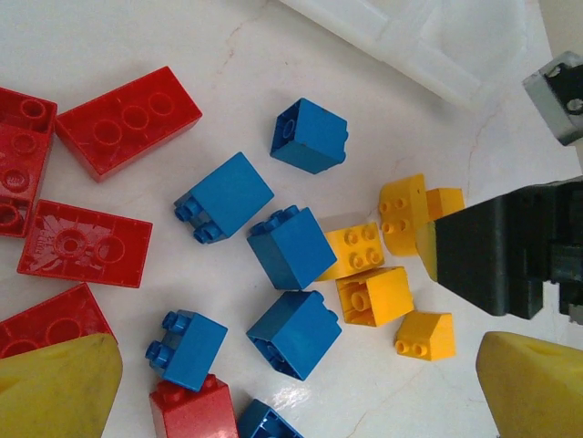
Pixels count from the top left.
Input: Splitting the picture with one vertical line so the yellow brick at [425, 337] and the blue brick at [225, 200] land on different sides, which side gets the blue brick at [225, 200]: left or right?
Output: left
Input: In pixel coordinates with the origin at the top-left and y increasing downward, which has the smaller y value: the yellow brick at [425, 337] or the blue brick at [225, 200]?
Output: the blue brick
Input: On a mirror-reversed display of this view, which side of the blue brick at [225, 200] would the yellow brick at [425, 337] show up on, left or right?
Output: left
